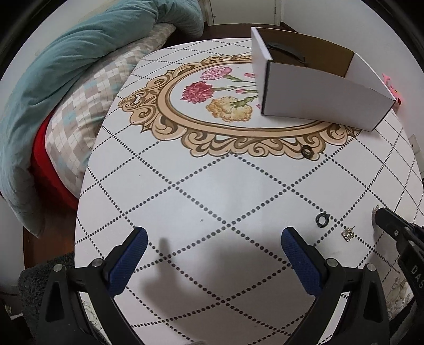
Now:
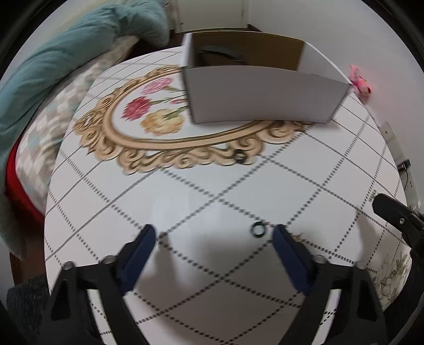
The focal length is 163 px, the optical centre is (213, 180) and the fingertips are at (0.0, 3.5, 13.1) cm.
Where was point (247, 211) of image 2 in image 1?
[313, 202]
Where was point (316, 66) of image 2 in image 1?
[365, 78]
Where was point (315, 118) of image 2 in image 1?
[363, 126]
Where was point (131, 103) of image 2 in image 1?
[190, 86]
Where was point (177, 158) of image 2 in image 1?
[250, 146]
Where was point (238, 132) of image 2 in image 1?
[304, 129]
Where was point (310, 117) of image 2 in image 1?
[359, 124]
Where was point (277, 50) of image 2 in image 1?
[331, 57]
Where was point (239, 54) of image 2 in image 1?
[303, 56]
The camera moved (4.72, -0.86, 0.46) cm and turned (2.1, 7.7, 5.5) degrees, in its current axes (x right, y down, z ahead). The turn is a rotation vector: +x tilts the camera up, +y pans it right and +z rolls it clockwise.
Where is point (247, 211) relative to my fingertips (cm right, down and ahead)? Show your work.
In image 1: (313, 202)
Lens distortion: too large to triangulate
Depth ≈ 13.2 cm
Right of the camera = (x - centre x) × depth / focal length = (247 - 213) × 13.2 / 163 = 2.8 cm
Down from the camera = (y - centre y) × depth / focal length = (211 - 180) × 13.2 / 163 = 2.5 cm
Offset = (right, down, depth) - fingertips = (2.8, 2.5, 13.2) - (0.0, 3.5, 13.1) = (2.8, -1.0, 0.1) cm
Between the fingers? maybe
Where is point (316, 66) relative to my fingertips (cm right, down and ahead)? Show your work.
In image 1: (365, 78)
Lens distortion: too large to triangulate
Depth ≈ 15.0 cm
Right of the camera ≈ 14.3 cm
Down from the camera ≈ -15.9 cm
Offset = (right, down, depth) - fingertips = (14.3, -15.9, 15.0) - (0.0, 3.5, 13.1) = (14.3, -19.4, 1.9) cm
Between the fingers? no
